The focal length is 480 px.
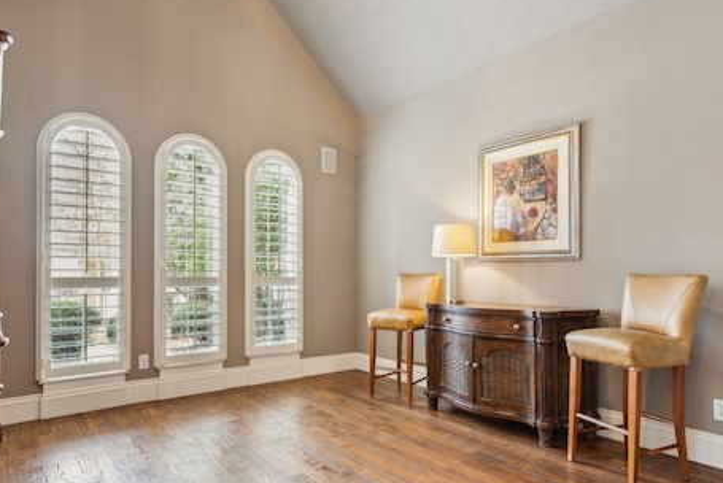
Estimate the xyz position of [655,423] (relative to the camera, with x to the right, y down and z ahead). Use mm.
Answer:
(1792, 1115, 2890)

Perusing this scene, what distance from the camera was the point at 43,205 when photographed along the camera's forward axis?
3.52 m

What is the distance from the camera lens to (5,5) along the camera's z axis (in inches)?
138

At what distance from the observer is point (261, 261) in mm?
4661

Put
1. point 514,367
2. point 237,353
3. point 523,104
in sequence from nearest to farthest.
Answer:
point 514,367, point 523,104, point 237,353

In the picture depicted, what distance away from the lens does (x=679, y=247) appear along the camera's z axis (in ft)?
9.40

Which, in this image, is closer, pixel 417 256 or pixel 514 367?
pixel 514 367

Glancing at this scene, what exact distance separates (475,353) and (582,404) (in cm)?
74

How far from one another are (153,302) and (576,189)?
11.3 ft

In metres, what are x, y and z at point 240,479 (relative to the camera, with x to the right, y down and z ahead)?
(-0.64, 1.25, 2.44)

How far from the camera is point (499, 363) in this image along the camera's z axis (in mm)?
3229

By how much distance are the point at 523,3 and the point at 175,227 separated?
10.7 ft

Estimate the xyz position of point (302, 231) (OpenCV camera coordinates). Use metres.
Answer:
(-0.62, -0.10, 4.98)

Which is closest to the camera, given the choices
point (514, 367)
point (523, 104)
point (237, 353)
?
point (514, 367)

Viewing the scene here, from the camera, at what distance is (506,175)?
3.87 meters

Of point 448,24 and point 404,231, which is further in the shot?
point 404,231

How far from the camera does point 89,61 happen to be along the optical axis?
3.82m

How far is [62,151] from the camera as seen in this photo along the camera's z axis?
11.9 ft

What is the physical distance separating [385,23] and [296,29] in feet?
3.65

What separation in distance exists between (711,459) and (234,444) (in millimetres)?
2783

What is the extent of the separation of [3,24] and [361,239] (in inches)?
139

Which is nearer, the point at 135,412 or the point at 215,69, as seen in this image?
the point at 135,412

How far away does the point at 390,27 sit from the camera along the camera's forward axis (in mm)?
4397
